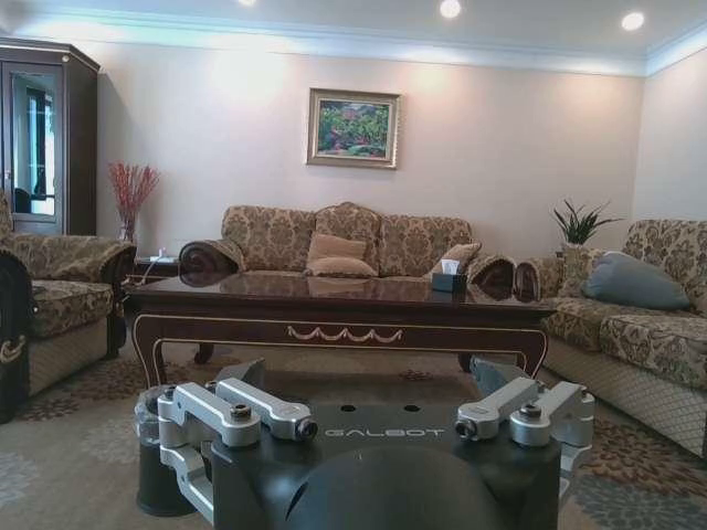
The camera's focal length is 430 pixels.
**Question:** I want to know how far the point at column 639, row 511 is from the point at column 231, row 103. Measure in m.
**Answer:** Around 3.726 m

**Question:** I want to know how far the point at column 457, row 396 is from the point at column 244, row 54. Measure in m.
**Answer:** Around 3.234 m

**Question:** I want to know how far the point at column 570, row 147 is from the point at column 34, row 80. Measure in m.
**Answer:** Around 4.393 m

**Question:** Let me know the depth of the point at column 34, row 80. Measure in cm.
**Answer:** Around 322.5 cm

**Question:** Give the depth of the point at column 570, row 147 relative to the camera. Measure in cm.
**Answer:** Around 382.9 cm

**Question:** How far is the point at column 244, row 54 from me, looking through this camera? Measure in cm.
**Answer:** Around 366.3 cm

